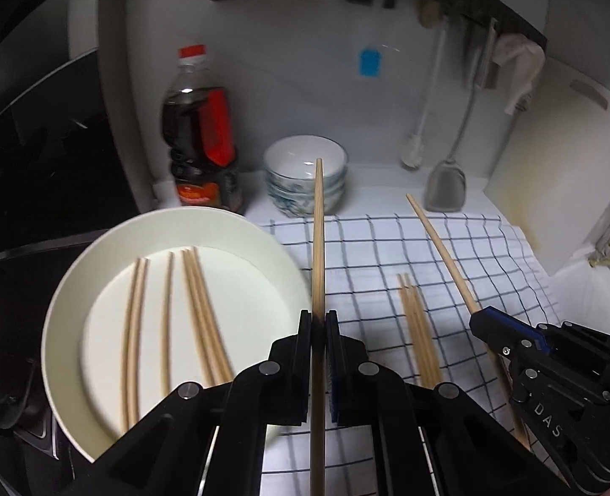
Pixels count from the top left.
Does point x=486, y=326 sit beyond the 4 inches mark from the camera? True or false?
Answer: true
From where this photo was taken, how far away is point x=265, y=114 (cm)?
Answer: It's 36 centimetres away.
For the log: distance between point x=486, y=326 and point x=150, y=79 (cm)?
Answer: About 48 centimetres apart.
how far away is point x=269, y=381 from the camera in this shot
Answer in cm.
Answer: Roughly 7 centimetres.
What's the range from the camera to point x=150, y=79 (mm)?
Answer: I'd say 273 millimetres.
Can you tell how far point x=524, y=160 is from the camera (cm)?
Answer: Depth: 38 centimetres.
